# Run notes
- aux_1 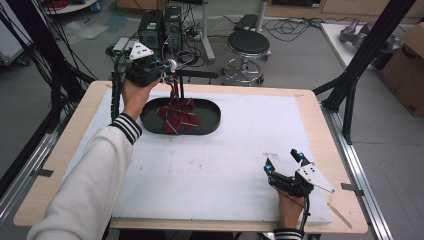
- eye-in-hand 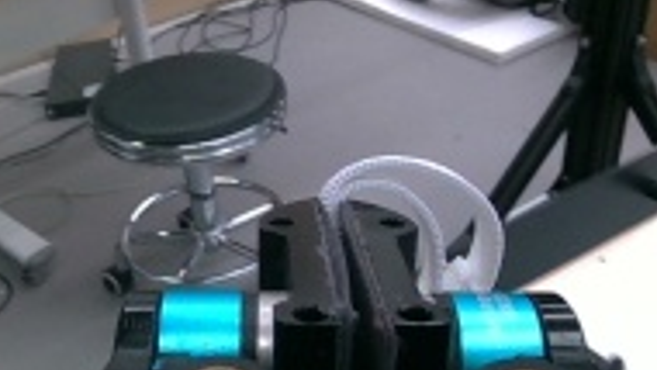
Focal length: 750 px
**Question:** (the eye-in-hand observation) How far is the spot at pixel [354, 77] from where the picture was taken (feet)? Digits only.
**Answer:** 7.3

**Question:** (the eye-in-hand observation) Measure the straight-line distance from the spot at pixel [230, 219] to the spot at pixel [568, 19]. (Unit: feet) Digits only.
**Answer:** 4.3

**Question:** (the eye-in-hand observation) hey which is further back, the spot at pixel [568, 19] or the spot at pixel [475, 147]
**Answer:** spot at pixel [568, 19]

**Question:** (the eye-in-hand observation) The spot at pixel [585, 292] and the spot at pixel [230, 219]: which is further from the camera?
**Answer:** spot at pixel [230, 219]

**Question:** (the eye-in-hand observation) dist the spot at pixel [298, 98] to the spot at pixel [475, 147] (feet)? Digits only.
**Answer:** 1.8

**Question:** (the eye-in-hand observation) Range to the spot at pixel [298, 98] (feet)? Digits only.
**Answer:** 7.0

